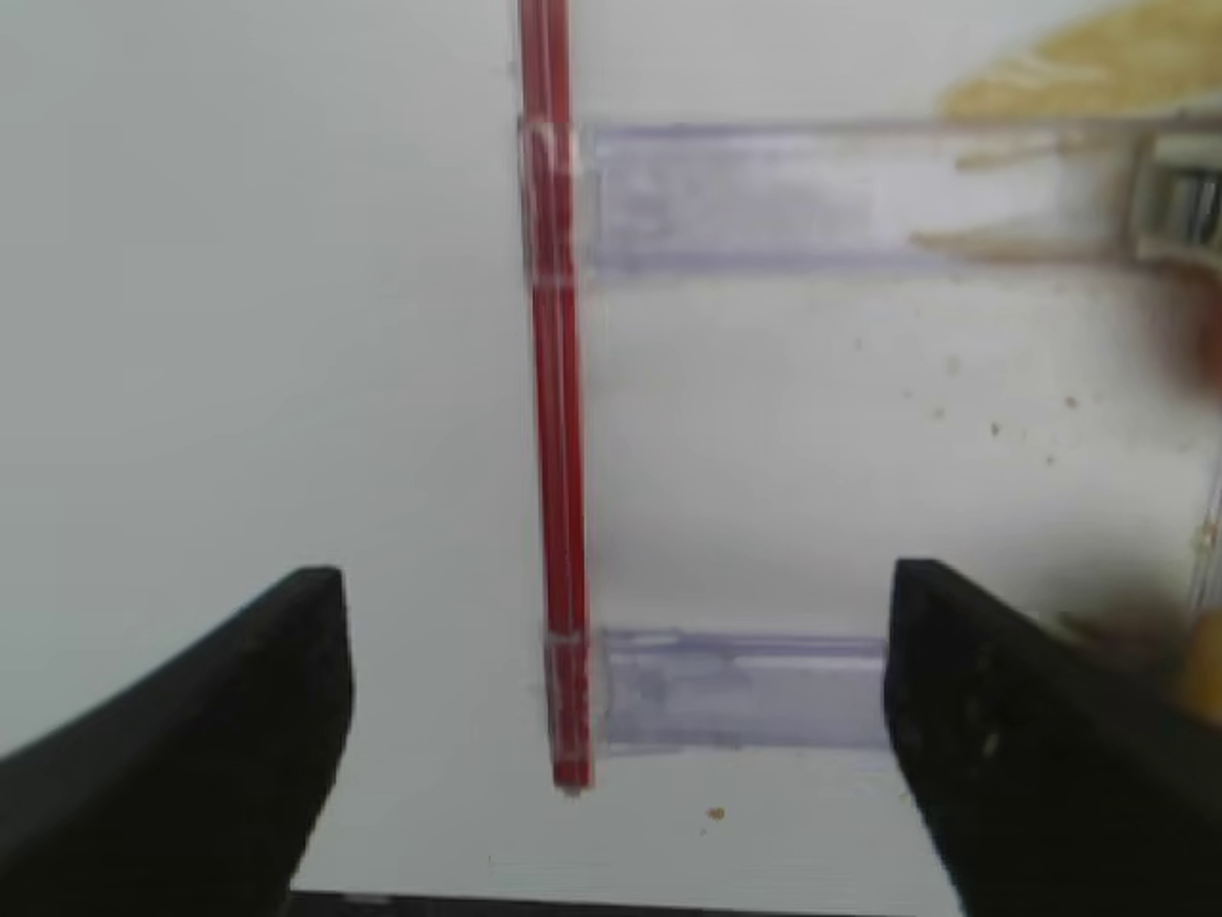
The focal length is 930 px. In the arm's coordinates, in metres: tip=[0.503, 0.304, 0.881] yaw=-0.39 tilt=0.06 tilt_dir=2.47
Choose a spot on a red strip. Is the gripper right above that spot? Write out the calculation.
Red strip: at (552, 419)
Going straight down, the gripper lands at: (640, 365)
Offset right in the picture ~ -0.022 m
Offset up in the picture ~ -0.015 m
Picture right, in the arm's axes = (cos(yaw), sin(yaw)) = (cos(-0.39), sin(-0.39)) = (0.925, -0.380)
Picture up, in the arm's axes = (-sin(yaw), cos(yaw)) = (0.380, 0.925)
Move = offset right * picture right + offset up * picture up = -0.022 * (0.925, -0.380) + (-0.015) * (0.380, 0.925) = (-0.026, -0.006) m
New position = tip + move = (0.503, 0.304) + (-0.026, -0.006) = (0.477, 0.298) m
Distance to move = sqrt((-0.026)**2 + (-0.006)**2) = 0.027 m
Lined up (within 0.02 m)? 0.027 >= 0.02, so no
